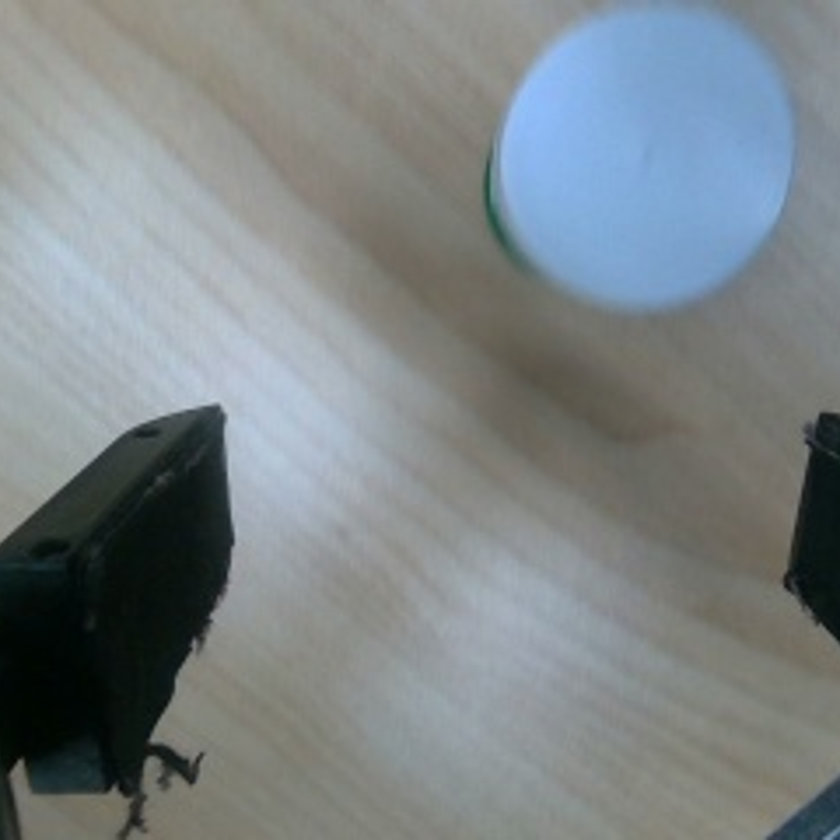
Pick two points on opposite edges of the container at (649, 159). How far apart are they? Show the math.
Physical size ~ 4.0 cm
Edges: (516, 87), (779, 219)
Size in the image = sqrt((779 - 516)**2 + (219 - 87)**2) = 294 px
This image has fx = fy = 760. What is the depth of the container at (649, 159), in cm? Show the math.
Distance from the camera = focal length * physical size / size in the image = 760 * 4.0 / 294 = 10.3 cm
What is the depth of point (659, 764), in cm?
18.7
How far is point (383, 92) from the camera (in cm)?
15.2
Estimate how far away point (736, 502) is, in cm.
17.1
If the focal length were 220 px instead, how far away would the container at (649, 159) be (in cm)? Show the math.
Distance from the camera = focal length * physical size / size in the image = 220 * 4.0 / 294 = 3.0 cm
